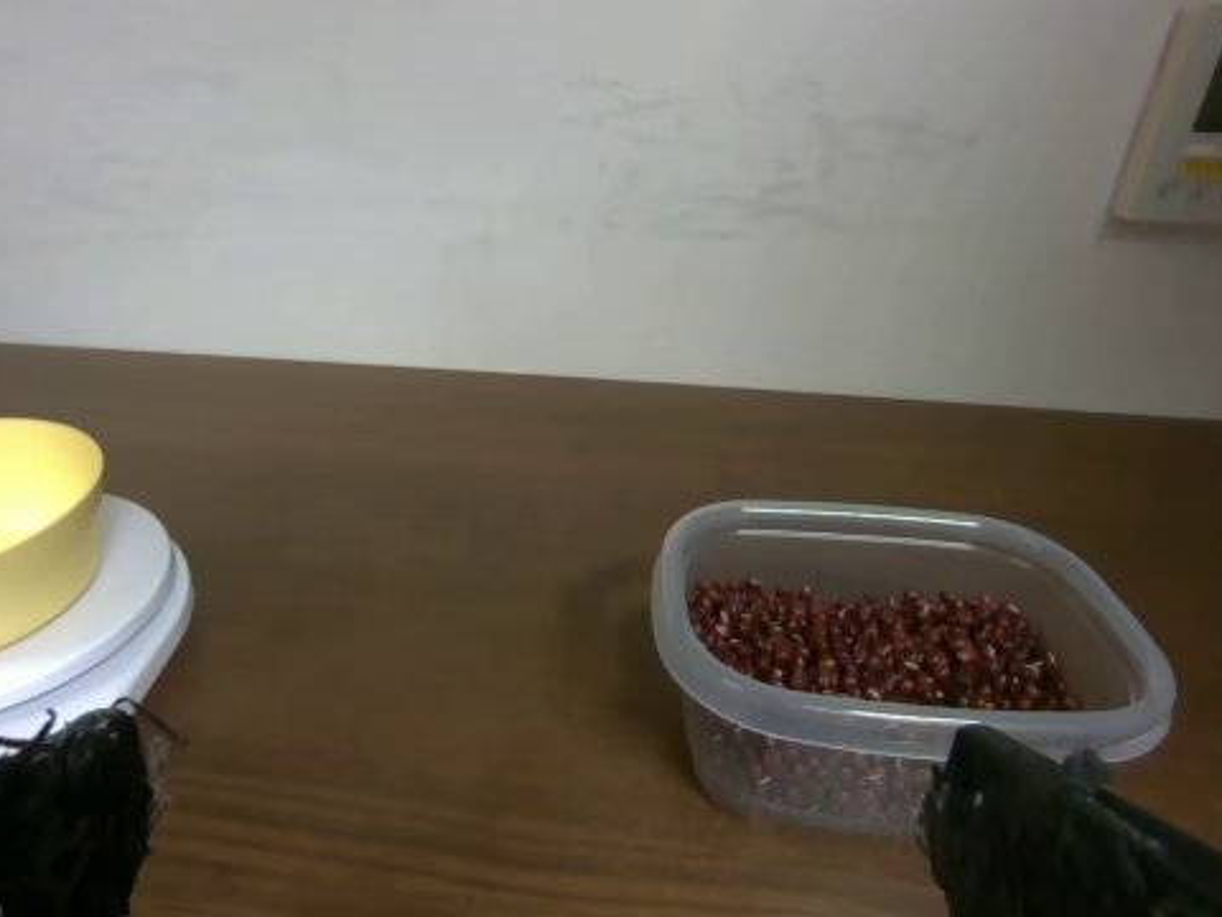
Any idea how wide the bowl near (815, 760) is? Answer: about 0.158 meters
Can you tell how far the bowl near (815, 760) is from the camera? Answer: about 0.256 meters
